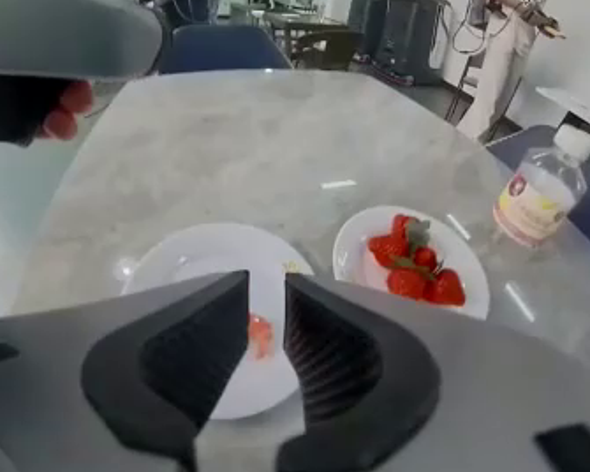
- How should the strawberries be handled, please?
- Gently, with a light grip to avoid bruising
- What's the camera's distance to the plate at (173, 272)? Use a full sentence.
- The distance between the camera and the plate at (173, 272) comes out to 0.223 m.
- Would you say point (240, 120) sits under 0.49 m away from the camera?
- Yep.
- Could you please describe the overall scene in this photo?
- A black two-jawed gripper reaches over a pale, marbled grey table holding two white plates, one with red strawberries and the other with a small pinkish-red item. A clear bottle with a white cap and a colourful label stands at the right. Furniture and part of a person in light trousers can be seen in the background.
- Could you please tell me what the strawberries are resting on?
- A white plate
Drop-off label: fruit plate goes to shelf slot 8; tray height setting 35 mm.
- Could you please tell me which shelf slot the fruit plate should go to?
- Shelf slot 8
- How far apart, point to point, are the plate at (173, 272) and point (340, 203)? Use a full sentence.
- Point (340, 203) lies at a distance from the plate at (173, 272) of about 0.189 m.
